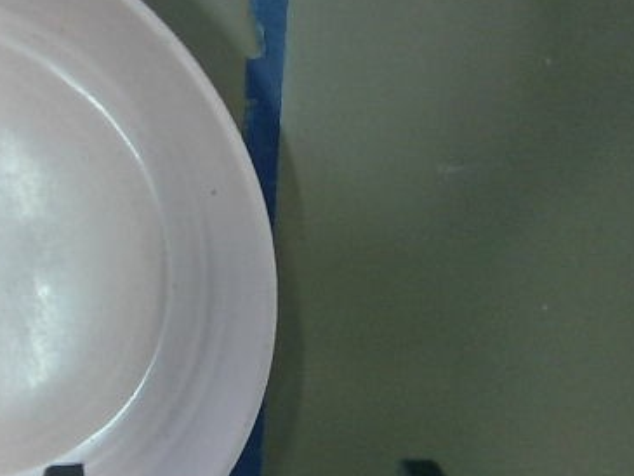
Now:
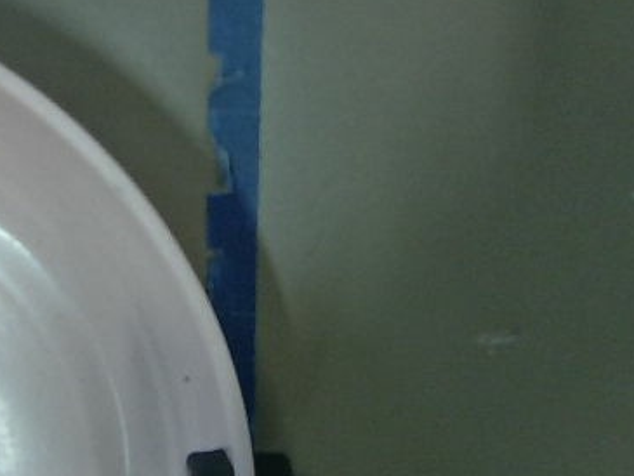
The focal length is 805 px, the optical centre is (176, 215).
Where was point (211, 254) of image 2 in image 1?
[248, 103]
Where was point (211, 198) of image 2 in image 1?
[249, 61]
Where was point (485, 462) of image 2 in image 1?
[441, 262]
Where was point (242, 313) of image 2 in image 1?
[269, 148]
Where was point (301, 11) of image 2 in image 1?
out of view
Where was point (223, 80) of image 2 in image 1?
out of view
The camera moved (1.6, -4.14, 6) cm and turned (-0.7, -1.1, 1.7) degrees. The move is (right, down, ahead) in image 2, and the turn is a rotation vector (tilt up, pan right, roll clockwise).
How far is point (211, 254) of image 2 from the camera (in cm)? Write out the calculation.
Match in image 1: (248, 103)
Lens distortion: small
Corrected for the turn = (248, 103) rotated by (0.7, 1.1, -1.7) degrees = (260, 90)
Parallax in y = 90 - 254 = -164 px
Pixels from centre = 90 - 215 = -125 px
Depth = (focal length · move down - pixels from centre · move ahead) / parallax = (805 · (-4.14) - (-125) · 6) / (-164) = (-3332.7 - (-750)) / (-164) = -2582.7 / (-164) = 15.7 cm
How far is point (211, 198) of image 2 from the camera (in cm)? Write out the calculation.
Match in image 1: (249, 61)
Lens distortion: small
Corrected for the turn = (249, 61) rotated by (0.7, 1.1, -1.7) degrees = (260, 48)
Parallax in y = 48 - 198 = -150 px
Pixels from centre = 48 - 215 = -167 px
Depth = (focal length · move down - pixels from centre · move ahead) / parallax = (805 · (-4.14) - (-167) · 6) / (-150) = (-3332.7 - (-1002)) / (-150) = -2330.7 / (-150) = 15.5 cm
